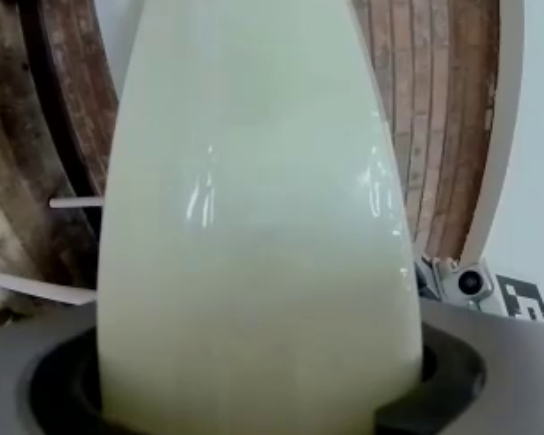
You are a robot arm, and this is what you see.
Prompt: Tell me how much more distant the spot at pixel <441, 181> is than the spot at pixel <438, 119>. [centimeters] Number only.
Response: 11.9

Prompt: I'd like the distance from the camera to the spot at pixel <96, 25>. [centimeters] Number only.
Response: 52.2

Prompt: Can you tell how much farther the camera is from the spot at pixel <9, 150> than from the spot at pixel <344, 350> in centimeters? Number only.
Response: 49.8

